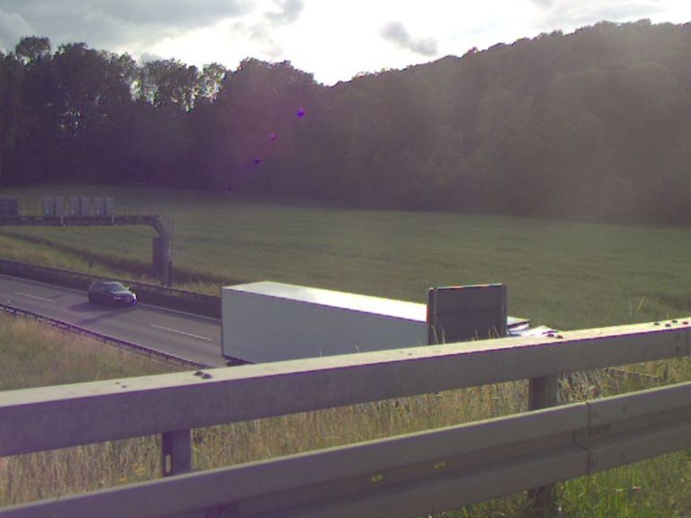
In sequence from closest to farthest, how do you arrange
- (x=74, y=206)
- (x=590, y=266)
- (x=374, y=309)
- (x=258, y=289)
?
(x=374, y=309), (x=258, y=289), (x=74, y=206), (x=590, y=266)

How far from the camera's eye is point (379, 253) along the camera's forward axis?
74.5m

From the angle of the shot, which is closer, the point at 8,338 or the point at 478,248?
the point at 8,338

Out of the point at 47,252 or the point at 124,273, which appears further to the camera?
the point at 47,252

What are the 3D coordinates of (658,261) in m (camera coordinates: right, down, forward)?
(24.01, 0.03, 73.86)

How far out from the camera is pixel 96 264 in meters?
64.2

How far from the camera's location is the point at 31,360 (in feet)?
97.0

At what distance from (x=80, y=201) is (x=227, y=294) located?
2219 centimetres

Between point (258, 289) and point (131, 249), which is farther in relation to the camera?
point (131, 249)

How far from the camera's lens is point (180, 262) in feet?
219

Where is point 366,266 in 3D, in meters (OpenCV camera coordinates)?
(1.36, 0.49, 65.04)

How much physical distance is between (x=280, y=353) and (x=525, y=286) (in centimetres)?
2552

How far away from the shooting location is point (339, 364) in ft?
109

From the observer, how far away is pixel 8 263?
7246 cm

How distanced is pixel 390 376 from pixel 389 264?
35.6 meters

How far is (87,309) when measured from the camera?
52.2m

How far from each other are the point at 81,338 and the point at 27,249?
4191 cm

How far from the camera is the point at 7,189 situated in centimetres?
5170

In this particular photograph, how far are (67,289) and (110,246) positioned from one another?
55.7 feet

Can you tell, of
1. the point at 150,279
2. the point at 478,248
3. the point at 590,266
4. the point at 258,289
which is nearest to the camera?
the point at 258,289

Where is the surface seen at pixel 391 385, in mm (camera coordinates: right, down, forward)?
(1441, 4196, 31421)

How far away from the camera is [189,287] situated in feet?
184

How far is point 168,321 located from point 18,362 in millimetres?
20360
